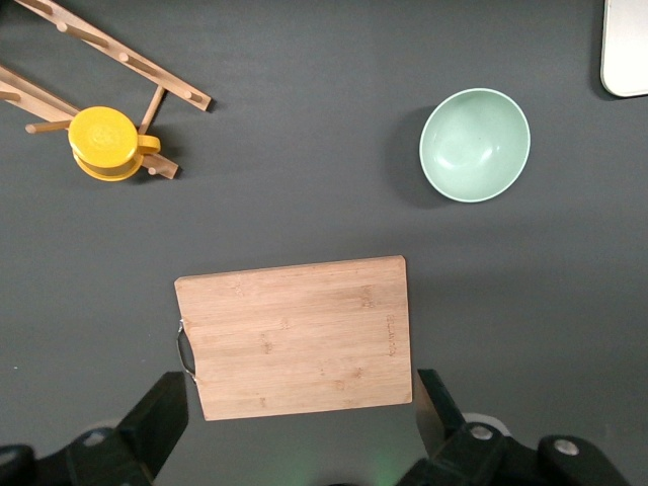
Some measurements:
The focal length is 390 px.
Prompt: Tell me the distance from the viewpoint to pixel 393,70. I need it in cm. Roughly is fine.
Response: 50 cm

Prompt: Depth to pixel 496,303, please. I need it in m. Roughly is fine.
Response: 0.58 m

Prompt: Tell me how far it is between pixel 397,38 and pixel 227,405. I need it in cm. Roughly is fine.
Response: 58 cm

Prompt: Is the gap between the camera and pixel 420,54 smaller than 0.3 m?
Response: no

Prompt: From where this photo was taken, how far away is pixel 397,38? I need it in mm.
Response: 490 mm

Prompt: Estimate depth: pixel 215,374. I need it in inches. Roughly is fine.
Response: 24 in

